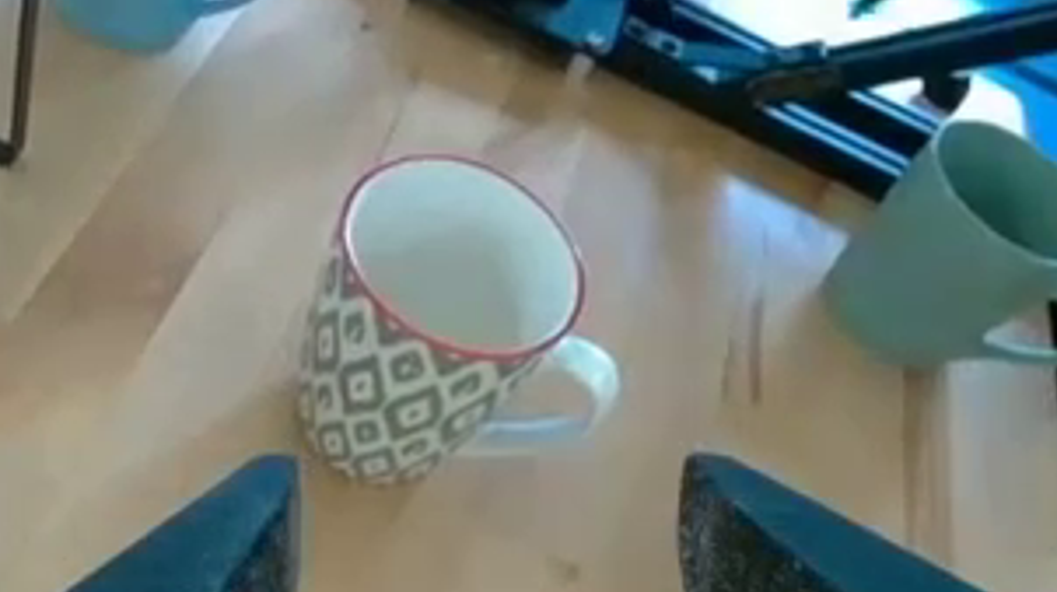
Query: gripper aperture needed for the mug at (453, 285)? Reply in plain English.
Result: That'd be about 0.099 metres.
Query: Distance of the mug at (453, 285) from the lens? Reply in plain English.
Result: About 0.410 metres from the camera.
